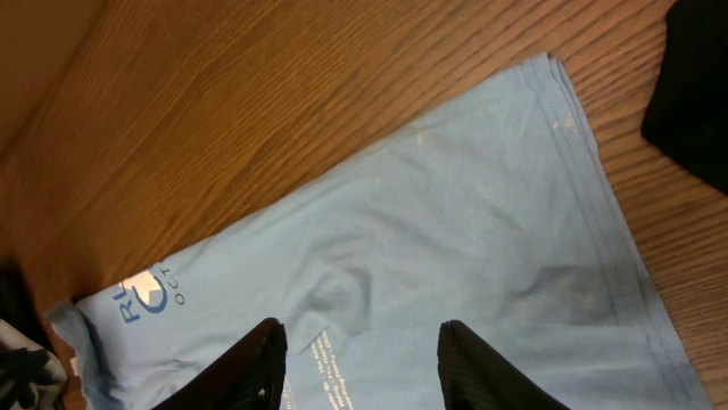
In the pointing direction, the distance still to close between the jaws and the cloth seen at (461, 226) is 17 cm.
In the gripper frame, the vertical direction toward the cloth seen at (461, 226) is down.
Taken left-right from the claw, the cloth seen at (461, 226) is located 7 cm right.
